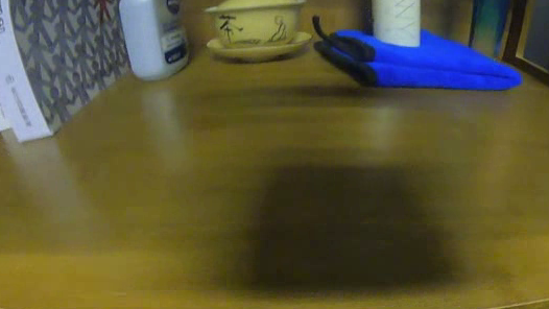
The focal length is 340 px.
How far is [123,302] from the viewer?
8.0 centimetres

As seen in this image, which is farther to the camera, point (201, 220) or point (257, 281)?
point (201, 220)

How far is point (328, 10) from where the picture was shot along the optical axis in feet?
1.130

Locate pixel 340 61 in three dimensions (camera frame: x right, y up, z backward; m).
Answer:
(0.047, 0.084, -0.249)

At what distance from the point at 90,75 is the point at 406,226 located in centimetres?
25.4

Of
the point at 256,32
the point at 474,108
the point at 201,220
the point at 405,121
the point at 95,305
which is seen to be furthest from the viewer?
the point at 256,32

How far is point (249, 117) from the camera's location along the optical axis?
0.178 metres

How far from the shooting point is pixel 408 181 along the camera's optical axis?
12.3cm

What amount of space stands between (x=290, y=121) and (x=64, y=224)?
116 millimetres

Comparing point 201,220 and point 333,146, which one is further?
point 333,146

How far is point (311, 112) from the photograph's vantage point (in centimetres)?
17.9

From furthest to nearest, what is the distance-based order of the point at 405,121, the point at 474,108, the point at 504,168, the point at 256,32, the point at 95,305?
the point at 256,32
the point at 474,108
the point at 405,121
the point at 504,168
the point at 95,305

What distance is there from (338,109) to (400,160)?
58 mm

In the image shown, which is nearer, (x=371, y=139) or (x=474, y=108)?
(x=371, y=139)

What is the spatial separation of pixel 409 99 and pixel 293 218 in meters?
0.133

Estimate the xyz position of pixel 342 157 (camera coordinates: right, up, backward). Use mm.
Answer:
(28, -1, -139)

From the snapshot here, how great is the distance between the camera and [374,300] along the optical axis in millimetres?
77

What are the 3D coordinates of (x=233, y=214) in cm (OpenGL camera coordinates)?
(-1.4, -2.2, -11.1)

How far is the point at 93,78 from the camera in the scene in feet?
0.797

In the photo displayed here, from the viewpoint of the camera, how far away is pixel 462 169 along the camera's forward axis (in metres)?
0.130

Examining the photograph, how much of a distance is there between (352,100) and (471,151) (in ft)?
0.248

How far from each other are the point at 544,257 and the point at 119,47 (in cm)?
34.1

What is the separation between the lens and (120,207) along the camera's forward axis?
0.392ft
